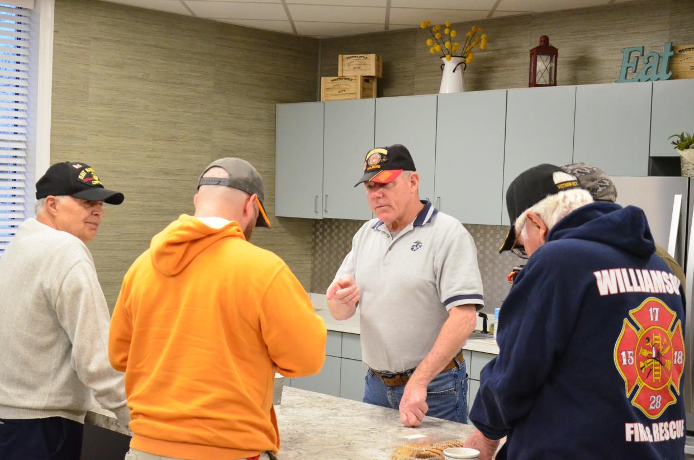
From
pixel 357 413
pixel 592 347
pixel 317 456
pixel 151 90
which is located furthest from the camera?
pixel 151 90

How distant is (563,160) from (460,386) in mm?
1825

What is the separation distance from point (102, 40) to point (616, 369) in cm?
372

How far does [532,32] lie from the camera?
4414mm

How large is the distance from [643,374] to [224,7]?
358 cm

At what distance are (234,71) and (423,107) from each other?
1.36 meters

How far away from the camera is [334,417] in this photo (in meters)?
2.26

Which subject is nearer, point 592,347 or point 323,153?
point 592,347

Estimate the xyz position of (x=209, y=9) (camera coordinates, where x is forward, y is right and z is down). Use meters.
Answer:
(4.38, -0.85, -1.35)

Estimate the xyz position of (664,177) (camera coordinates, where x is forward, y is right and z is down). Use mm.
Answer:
(3125, 1390, -230)

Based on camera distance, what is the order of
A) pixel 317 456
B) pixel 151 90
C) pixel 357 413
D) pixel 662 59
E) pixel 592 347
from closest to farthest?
pixel 592 347, pixel 317 456, pixel 357 413, pixel 662 59, pixel 151 90

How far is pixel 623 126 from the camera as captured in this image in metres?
3.72

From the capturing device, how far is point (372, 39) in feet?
16.7

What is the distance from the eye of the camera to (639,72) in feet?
12.6

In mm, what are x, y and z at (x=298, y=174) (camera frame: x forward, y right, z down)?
(4984, -341, -390)

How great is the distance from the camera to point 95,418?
2.29 m

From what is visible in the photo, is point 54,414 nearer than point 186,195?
Yes

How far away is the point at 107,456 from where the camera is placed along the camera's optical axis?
2660 millimetres

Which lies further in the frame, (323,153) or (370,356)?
(323,153)

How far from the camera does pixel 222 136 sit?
482 centimetres

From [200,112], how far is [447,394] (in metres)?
2.90

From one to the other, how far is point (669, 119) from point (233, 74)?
2.75 meters

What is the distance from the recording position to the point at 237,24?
482 centimetres
